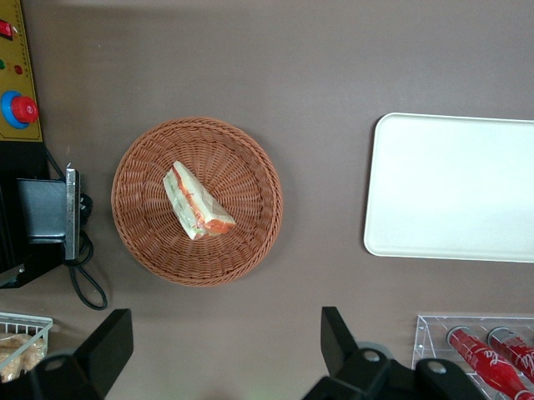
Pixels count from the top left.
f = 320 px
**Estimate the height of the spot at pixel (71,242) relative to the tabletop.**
3.2 inches.

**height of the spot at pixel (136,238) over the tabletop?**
1.7 inches.

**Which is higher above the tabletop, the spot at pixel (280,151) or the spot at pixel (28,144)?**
The spot at pixel (28,144).

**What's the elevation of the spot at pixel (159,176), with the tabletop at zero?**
0.6 inches.

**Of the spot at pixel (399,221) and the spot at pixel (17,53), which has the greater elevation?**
The spot at pixel (17,53).

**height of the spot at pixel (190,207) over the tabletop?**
4.1 inches.

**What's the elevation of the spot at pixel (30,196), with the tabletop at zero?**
2.8 inches.

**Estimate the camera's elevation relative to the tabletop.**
23.6 inches.

